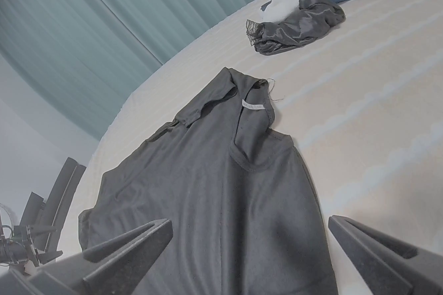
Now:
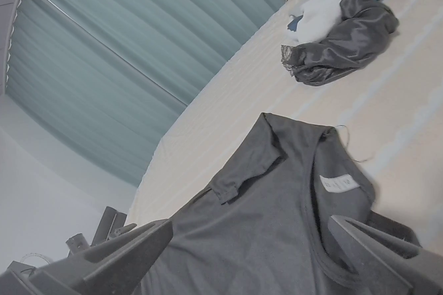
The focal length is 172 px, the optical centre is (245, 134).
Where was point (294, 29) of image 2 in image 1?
[263, 10]
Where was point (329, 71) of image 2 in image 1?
[278, 45]
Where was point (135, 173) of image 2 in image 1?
[100, 127]
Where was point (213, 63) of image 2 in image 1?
[196, 28]
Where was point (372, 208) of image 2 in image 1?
[272, 126]
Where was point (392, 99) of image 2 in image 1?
[310, 67]
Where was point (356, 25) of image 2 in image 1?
[305, 15]
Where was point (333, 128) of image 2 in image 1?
[266, 81]
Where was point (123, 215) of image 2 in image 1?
[83, 167]
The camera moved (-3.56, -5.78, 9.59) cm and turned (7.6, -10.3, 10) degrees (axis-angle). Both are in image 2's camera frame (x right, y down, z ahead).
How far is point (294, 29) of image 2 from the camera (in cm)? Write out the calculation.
Same point in image 1: (263, 10)
Lens distortion: too large to triangulate
Estimated depth ≈ 34.2 cm
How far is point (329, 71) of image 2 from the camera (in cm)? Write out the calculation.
Same point in image 1: (278, 45)
Lens distortion: too large to triangulate
Estimated depth ≈ 25.7 cm
